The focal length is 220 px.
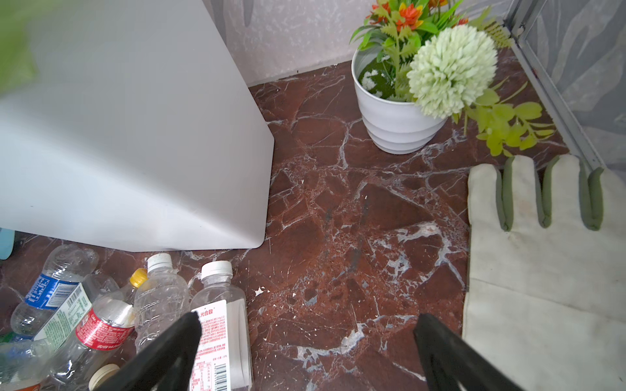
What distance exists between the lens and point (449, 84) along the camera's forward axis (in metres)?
0.175

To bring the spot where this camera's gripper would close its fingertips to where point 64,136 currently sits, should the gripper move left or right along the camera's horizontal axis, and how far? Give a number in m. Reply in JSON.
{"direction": "left", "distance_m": 0.124}

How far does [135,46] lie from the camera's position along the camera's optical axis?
0.487 feet

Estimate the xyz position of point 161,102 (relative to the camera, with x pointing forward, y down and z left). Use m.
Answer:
(0.168, -0.068, 0.109)

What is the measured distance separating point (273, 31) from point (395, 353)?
522 millimetres

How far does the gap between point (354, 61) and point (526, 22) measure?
1.195ft

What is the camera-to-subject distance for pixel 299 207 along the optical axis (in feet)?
1.114

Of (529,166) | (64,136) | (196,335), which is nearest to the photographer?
(196,335)

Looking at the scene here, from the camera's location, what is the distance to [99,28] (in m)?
0.127

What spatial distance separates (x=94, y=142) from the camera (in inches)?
4.96

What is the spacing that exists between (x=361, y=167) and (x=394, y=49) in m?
0.154

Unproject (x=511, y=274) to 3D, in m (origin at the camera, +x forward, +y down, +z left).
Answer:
(0.230, 0.076, -0.216)

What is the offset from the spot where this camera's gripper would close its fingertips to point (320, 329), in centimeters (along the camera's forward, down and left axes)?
(17.4, 10.1, -2.0)

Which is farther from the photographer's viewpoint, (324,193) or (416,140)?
(324,193)

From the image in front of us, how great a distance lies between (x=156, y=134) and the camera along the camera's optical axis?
16.3cm

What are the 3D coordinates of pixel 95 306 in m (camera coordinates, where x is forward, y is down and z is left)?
(0.300, 0.140, 0.286)

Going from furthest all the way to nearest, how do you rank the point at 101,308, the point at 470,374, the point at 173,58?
1. the point at 101,308
2. the point at 173,58
3. the point at 470,374

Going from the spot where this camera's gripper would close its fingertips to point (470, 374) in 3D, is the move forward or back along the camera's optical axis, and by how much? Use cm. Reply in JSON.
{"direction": "back", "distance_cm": 3.1}

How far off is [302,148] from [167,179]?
241 millimetres

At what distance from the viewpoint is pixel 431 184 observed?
0.978ft

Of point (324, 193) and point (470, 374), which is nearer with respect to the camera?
point (470, 374)

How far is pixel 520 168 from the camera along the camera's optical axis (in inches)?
10.18

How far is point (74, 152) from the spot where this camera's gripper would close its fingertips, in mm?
148

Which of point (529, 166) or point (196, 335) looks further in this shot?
point (529, 166)

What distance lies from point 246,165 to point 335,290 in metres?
0.191

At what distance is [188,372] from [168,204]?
133 millimetres

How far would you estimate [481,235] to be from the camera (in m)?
0.251
